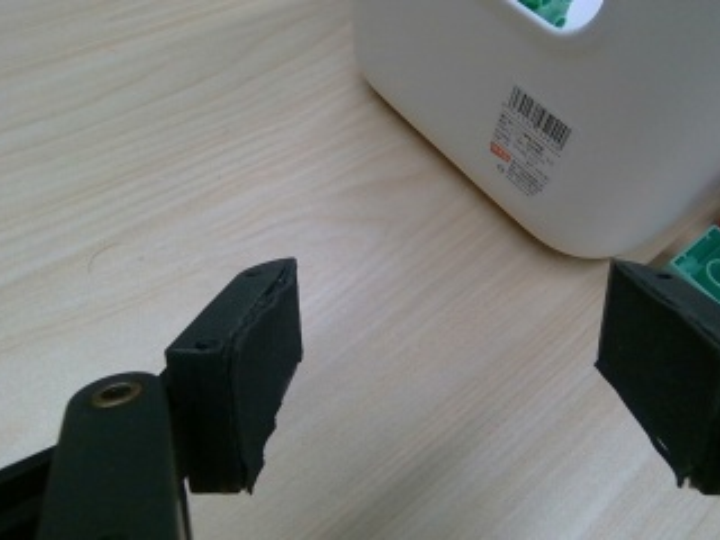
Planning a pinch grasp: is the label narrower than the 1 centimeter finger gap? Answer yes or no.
No
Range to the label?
About 16.0 centimeters
